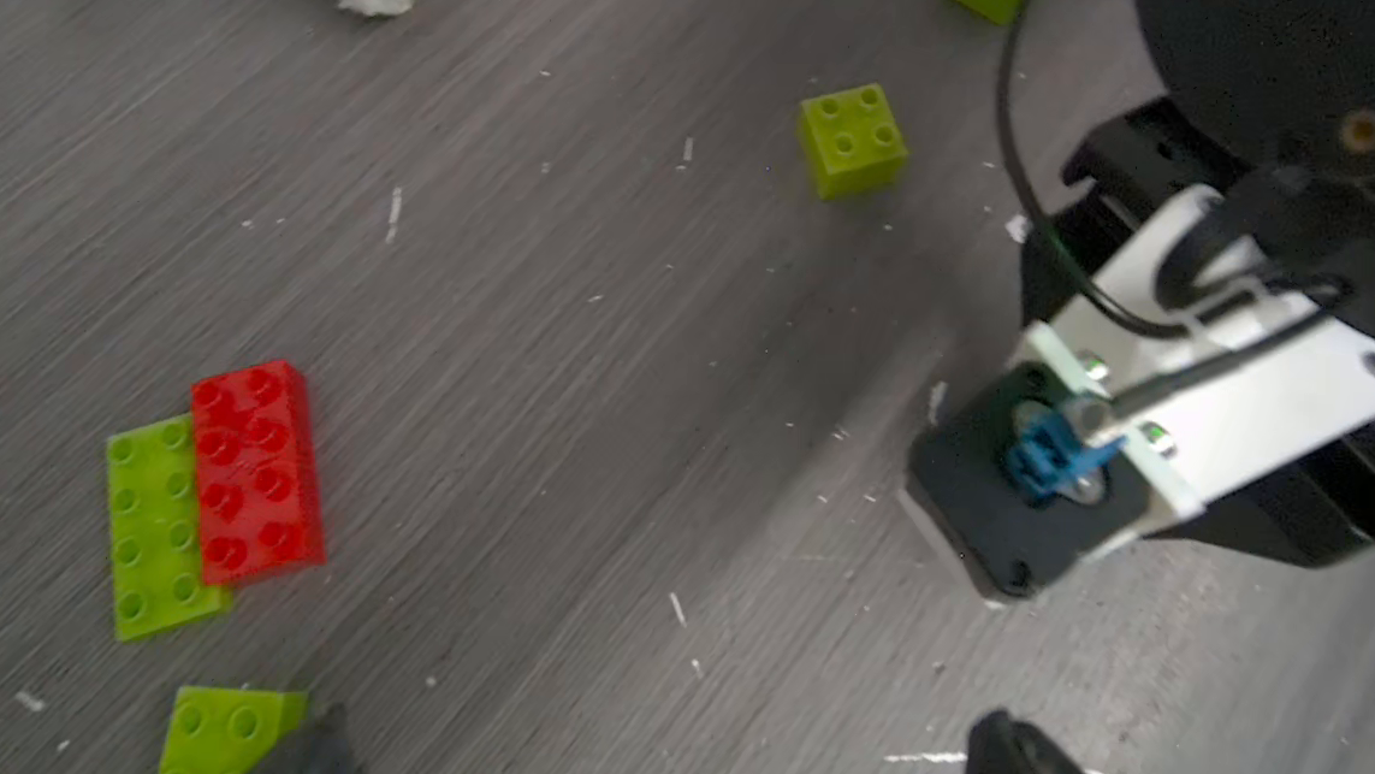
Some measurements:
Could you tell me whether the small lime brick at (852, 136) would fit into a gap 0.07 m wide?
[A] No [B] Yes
[B]
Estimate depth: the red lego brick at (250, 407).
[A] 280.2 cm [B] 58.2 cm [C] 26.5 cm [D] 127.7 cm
[C]
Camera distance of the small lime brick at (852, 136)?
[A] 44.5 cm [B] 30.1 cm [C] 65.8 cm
[B]
